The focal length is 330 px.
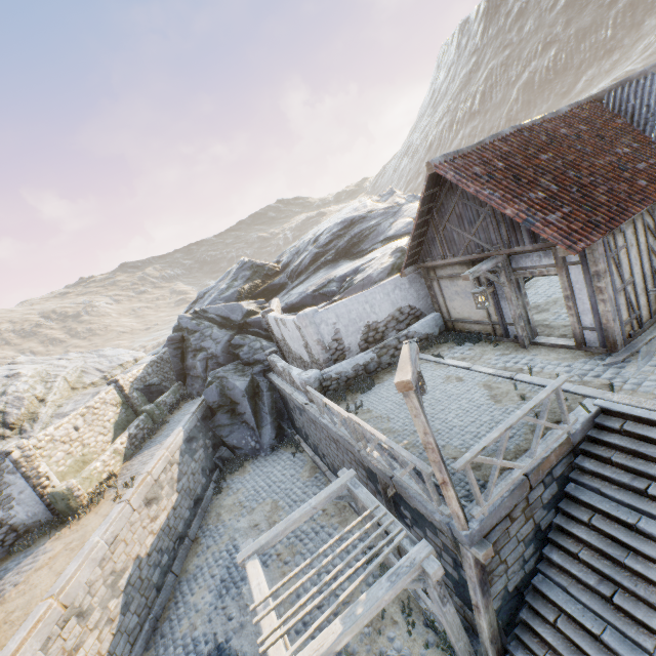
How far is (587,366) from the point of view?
802 cm

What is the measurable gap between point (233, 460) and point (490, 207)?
16.3 m

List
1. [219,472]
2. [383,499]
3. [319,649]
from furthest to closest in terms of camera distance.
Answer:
[219,472]
[383,499]
[319,649]

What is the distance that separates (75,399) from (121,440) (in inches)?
287

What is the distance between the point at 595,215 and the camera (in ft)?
24.8

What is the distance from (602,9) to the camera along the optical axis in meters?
65.7

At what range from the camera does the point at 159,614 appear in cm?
1048

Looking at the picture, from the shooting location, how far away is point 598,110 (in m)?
10.8

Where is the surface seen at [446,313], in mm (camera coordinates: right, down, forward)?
(4540, -570, 12578)

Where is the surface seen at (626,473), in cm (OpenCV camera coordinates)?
(550, 267, 604)

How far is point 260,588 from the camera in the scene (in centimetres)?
643

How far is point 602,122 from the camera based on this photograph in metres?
10.3

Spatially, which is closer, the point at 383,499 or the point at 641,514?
the point at 641,514

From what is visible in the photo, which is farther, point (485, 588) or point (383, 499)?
point (383, 499)

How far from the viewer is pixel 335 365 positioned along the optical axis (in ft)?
40.3

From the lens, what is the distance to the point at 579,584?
5.88 meters

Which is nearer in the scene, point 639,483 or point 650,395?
point 639,483

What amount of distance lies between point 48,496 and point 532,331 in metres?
17.2

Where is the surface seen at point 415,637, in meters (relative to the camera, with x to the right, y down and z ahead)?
(1.94, 6.83, 7.25)

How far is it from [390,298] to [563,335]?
5.64 metres

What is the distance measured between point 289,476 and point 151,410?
8588 millimetres

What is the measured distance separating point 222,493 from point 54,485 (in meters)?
6.39

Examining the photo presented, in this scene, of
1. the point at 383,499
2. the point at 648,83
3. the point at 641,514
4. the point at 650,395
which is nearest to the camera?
the point at 641,514
